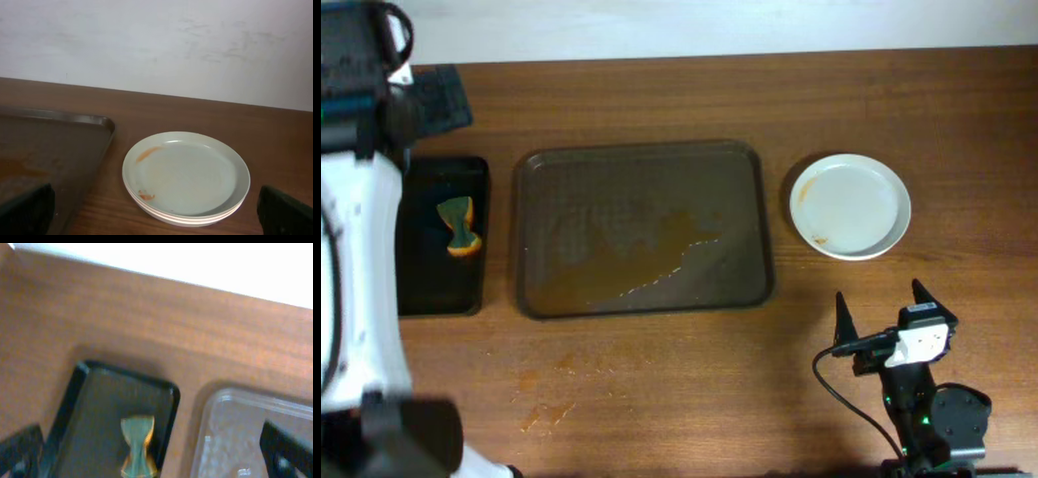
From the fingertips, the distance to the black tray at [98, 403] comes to 32 cm.
